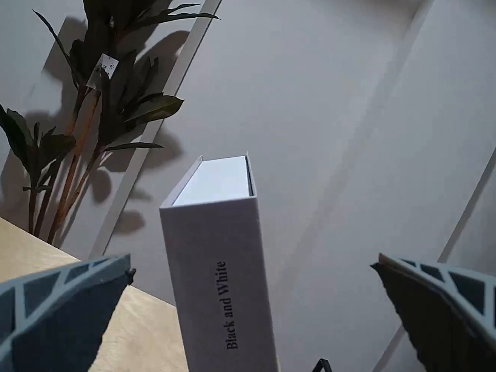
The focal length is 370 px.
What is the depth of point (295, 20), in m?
1.58
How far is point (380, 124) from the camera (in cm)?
142.4
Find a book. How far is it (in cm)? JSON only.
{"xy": [210, 213], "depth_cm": 14.7}
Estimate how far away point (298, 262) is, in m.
1.52
